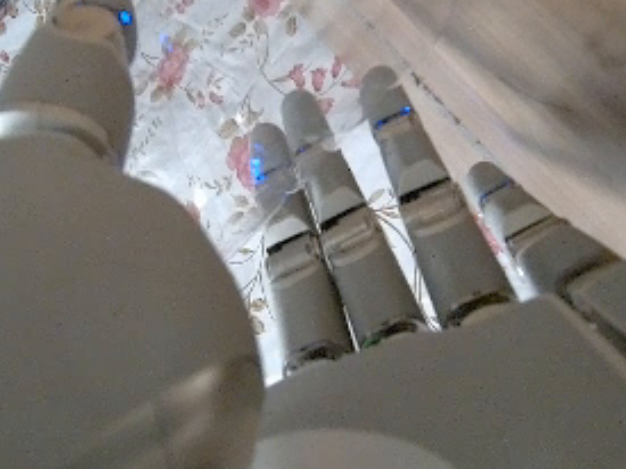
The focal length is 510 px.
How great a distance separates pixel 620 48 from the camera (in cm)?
9.6

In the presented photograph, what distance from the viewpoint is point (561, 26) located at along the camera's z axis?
0.108 m

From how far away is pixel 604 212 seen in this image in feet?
0.567

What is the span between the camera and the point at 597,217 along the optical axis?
7.18 inches

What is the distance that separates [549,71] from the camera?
129mm

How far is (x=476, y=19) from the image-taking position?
0.470 feet
